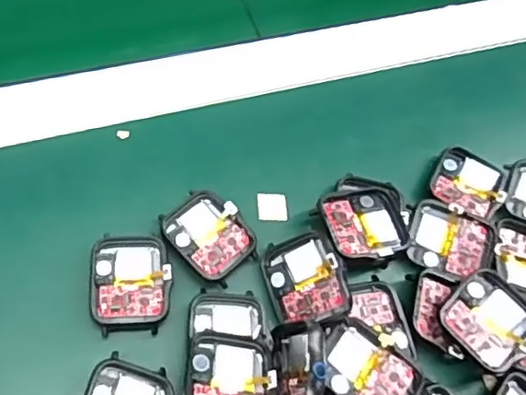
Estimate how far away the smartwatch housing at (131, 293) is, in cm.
27.2
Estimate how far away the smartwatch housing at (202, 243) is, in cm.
28.9
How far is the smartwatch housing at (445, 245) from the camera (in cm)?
29.3
